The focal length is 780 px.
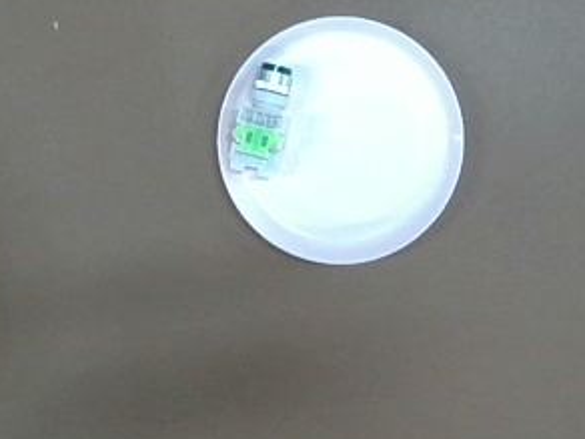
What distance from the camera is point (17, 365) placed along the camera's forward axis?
25.02 inches

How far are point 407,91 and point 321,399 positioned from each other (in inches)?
9.87

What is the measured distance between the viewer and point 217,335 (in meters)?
0.619

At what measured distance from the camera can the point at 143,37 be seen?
1.963 feet

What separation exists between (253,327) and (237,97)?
18.0 centimetres

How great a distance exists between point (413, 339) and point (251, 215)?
16.0cm

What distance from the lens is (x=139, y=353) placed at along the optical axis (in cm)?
62.6

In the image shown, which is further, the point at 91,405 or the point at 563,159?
the point at 91,405

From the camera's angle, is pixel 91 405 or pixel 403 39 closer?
pixel 403 39

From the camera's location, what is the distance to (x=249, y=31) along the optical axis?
1.939 ft

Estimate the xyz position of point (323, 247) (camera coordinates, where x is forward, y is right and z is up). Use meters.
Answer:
(0.594, 0.024, -0.021)

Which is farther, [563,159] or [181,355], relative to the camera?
[181,355]

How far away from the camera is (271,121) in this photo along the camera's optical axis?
1.872 feet

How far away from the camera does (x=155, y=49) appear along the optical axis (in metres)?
0.598

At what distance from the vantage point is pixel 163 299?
61.9 cm

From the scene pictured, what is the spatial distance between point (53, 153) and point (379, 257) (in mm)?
267

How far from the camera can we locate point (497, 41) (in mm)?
575

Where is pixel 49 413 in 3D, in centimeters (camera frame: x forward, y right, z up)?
(63.7, -19.6, -15.7)

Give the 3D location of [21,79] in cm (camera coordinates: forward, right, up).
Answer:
(61.0, -20.9, 10.9)

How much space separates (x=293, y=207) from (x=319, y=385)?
144 millimetres

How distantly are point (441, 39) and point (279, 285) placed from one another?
226mm
